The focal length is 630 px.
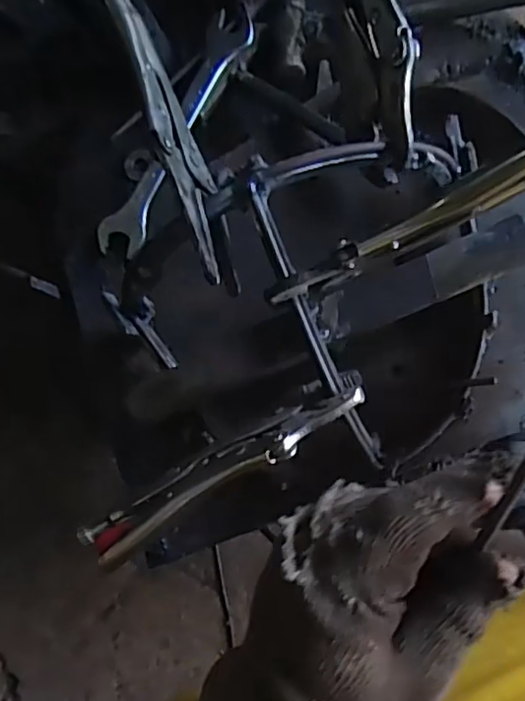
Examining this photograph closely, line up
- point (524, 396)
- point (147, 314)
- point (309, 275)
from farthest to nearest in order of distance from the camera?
point (147, 314), point (524, 396), point (309, 275)

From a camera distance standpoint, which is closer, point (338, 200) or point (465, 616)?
point (465, 616)

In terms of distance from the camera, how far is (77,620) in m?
1.355

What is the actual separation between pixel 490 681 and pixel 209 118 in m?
0.449

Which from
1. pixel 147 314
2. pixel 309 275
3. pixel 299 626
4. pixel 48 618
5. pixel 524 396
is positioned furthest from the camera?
pixel 48 618

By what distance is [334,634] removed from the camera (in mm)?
216

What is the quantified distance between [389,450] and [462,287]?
0.120 meters

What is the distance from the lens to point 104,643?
133.9cm

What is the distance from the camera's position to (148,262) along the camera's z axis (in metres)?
0.397

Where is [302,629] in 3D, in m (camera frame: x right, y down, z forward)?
(0.015, 0.101, 0.219)

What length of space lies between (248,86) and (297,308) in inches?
9.81

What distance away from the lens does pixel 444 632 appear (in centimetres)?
22.6

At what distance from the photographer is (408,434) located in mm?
429

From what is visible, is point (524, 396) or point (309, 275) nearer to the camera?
point (309, 275)

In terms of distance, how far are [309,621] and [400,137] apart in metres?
0.271

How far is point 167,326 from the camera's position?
1.575ft

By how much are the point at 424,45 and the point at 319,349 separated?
271mm

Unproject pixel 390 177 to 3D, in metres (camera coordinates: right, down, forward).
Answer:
(0.077, -0.102, 0.379)

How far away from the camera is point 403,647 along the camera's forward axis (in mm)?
226

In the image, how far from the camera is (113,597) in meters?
1.346

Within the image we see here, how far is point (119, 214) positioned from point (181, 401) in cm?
17.1

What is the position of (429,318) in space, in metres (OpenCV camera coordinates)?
(0.120, -0.022, 0.444)
